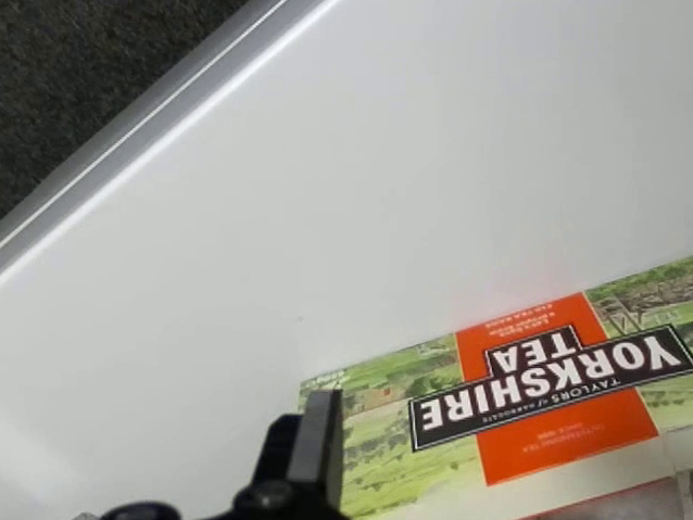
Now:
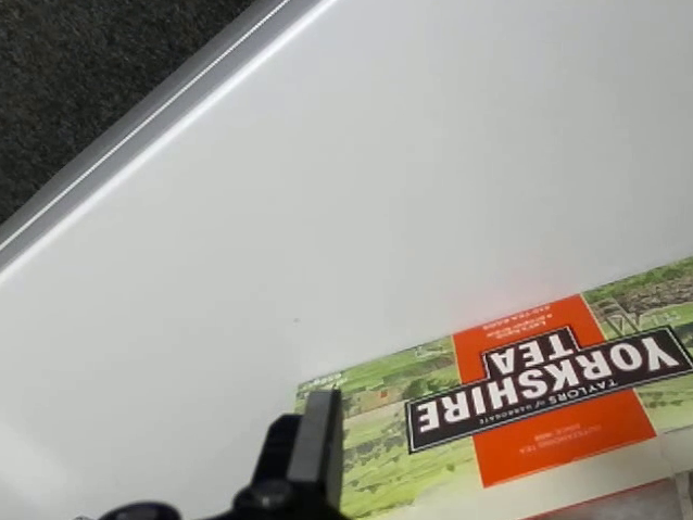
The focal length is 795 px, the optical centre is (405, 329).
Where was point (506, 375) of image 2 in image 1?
[509, 373]
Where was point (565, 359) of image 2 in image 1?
[567, 358]
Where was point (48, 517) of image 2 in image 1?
[53, 513]
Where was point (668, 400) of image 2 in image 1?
[670, 399]
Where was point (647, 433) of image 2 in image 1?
[650, 432]
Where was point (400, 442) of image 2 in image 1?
[403, 440]
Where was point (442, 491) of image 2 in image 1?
[446, 489]
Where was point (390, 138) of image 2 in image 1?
[394, 137]
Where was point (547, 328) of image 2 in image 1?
[550, 326]
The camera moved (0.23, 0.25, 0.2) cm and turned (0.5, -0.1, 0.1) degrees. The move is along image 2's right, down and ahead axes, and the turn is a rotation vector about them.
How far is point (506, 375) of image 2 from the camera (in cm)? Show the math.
In image 1: (509, 373)
Lens distortion: small
With the camera's turn undone = (509, 373) rotated by (-0.5, 0.1, -0.1) degrees = (511, 380)
Shift in x = 511 − 506 = 5 px, too small to triangulate
Estimated depth ≈ 35.6 cm
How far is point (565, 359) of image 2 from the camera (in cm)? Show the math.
In image 1: (567, 358)
Lens distortion: small
With the camera's turn undone = (567, 358) rotated by (-0.5, 0.1, -0.1) degrees = (569, 365)
Shift in y = 365 − 359 = 6 px, too small to triangulate
Estimated depth ≈ 35.0 cm
